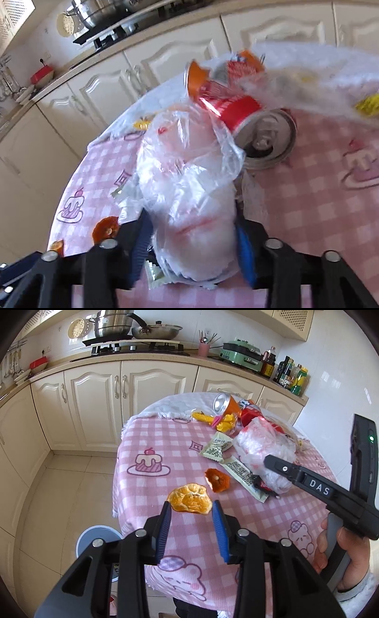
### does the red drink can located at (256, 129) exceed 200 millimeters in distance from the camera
no

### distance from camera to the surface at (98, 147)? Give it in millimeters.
around 293 millimeters

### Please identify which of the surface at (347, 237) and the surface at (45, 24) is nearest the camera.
the surface at (347, 237)

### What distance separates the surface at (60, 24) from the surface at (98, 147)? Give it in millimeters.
around 1565 millimeters

